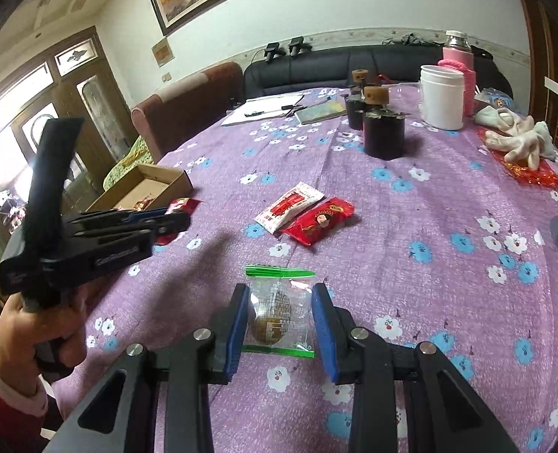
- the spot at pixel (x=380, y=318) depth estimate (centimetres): 14.3
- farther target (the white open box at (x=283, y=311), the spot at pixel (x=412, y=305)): Not in view.
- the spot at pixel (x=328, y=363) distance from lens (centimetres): 6.9
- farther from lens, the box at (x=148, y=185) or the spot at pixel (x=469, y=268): box at (x=148, y=185)
